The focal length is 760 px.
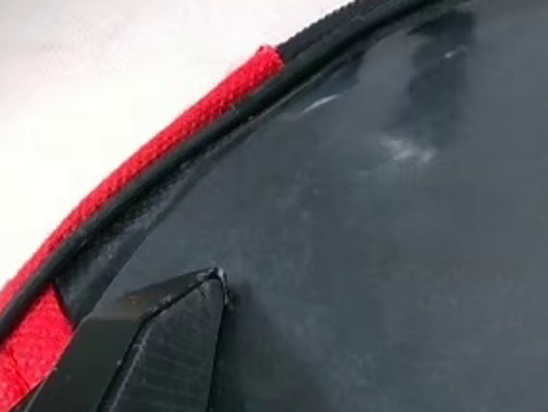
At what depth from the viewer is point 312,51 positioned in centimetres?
12.2

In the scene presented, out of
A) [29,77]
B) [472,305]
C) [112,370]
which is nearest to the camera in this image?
[112,370]

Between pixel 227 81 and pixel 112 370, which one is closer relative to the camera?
pixel 112 370

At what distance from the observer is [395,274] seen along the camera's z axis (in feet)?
0.343

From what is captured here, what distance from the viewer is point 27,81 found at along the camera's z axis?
0.147 metres

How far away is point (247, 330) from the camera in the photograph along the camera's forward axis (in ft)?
0.337

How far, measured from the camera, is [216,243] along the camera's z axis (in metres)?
0.110

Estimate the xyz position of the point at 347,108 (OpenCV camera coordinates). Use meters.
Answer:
(0.011, -0.015, 0.117)

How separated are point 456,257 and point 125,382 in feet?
0.169

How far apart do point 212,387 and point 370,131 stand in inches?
1.74

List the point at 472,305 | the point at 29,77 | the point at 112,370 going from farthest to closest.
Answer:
the point at 29,77 > the point at 472,305 > the point at 112,370

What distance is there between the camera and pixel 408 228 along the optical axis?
0.354ft

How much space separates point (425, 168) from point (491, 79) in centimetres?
1.8

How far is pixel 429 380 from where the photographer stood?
97 millimetres

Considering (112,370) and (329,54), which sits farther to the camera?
(329,54)

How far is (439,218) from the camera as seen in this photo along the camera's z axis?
0.354ft

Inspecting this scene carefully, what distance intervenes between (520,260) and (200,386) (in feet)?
0.153

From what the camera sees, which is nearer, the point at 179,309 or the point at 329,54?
the point at 179,309

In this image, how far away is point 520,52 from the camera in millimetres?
117

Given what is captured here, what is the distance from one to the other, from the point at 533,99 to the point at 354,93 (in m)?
0.028

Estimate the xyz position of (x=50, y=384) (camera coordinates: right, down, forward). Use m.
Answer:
(-0.020, 0.016, 0.072)

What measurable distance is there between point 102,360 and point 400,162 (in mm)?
56

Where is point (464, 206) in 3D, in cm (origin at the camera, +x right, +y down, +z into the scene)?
(2.8, 0.0, 10.8)
